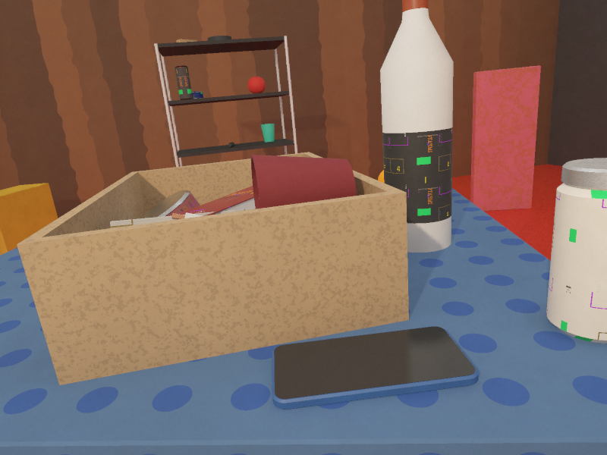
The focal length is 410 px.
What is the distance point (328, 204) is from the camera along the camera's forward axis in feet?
1.092

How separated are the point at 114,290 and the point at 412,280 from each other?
0.303 meters

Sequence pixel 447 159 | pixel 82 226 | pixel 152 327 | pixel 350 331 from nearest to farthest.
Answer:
pixel 152 327, pixel 350 331, pixel 82 226, pixel 447 159

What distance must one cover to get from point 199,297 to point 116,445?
11.4 cm

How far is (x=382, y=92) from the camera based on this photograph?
0.516 metres

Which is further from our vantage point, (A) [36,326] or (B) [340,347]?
(A) [36,326]

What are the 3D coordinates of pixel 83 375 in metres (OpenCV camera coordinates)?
(-0.178, 0.120, 0.331)

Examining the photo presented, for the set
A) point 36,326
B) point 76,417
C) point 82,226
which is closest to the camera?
point 76,417

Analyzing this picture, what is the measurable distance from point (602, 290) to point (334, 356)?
20.4cm

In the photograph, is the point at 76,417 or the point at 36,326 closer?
the point at 76,417

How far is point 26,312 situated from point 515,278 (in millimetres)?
548

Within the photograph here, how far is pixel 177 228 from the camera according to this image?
31.5cm

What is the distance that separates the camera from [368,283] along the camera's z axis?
0.359 meters

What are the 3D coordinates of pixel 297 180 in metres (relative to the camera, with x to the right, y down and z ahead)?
(-0.005, -0.042, 0.371)

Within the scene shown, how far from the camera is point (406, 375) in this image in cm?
28.9

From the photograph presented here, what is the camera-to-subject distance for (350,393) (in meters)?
0.278

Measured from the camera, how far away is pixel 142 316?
32.7cm

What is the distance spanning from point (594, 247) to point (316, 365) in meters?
0.220

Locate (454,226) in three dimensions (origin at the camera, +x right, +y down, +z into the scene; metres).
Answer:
(0.233, -0.002, 0.630)

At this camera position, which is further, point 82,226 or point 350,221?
point 82,226

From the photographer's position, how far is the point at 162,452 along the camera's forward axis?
262 mm

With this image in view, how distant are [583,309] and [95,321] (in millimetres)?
377

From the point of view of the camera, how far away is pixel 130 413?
11.39 inches
